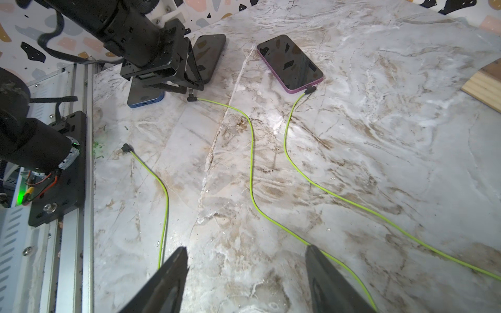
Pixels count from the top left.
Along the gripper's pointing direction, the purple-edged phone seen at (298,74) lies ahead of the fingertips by 0.277 metres.
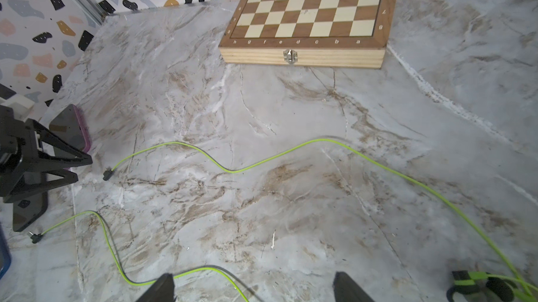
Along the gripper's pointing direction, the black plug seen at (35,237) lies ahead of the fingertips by 0.186 metres.
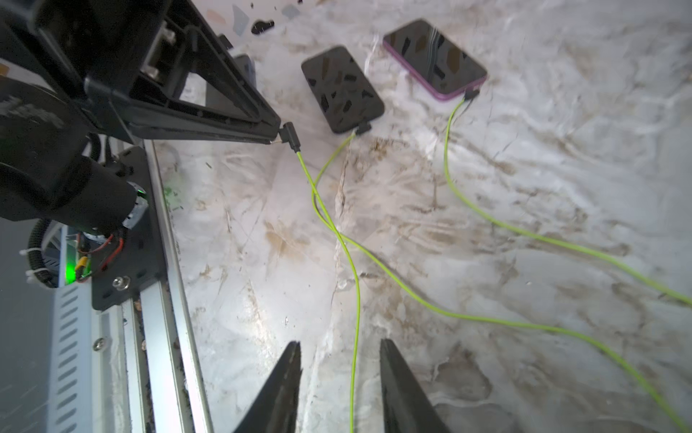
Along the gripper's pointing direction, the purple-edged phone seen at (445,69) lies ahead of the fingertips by 0.289 metres.
